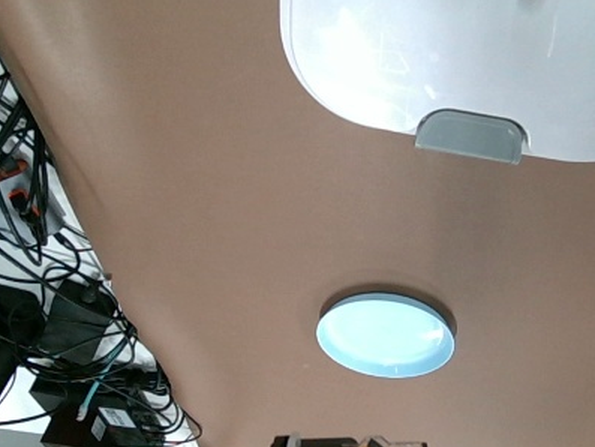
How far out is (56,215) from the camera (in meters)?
0.721

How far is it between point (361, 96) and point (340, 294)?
42.0 centimetres

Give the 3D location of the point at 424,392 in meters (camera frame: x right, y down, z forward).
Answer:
(0.197, 0.261, 0.865)

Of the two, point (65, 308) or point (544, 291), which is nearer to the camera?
point (544, 291)

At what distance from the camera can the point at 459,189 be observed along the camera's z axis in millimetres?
570

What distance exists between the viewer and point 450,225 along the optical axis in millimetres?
607

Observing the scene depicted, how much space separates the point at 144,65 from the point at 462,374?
22.80 inches

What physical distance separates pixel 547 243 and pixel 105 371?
71.1cm

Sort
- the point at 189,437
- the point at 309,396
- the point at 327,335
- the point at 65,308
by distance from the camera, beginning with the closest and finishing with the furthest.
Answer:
1. the point at 327,335
2. the point at 65,308
3. the point at 309,396
4. the point at 189,437

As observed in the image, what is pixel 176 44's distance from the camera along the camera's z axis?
52.3 cm

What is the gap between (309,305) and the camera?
2.491 ft

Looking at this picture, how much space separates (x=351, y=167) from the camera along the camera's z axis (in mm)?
581

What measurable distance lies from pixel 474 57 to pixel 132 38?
327mm

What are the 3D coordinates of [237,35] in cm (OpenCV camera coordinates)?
(-4.9, -15.6, 50.5)

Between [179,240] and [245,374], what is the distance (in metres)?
0.309

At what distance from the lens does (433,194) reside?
582 millimetres

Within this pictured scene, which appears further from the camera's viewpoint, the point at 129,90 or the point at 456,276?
the point at 456,276

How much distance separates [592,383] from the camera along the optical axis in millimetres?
763

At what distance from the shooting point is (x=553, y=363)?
0.745 m

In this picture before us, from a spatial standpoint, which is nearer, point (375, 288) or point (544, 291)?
point (544, 291)

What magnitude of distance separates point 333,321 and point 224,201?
22.8 cm

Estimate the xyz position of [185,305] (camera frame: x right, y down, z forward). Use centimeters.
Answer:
(-15.5, 11.5, 81.4)

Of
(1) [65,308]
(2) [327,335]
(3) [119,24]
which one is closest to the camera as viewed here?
(3) [119,24]
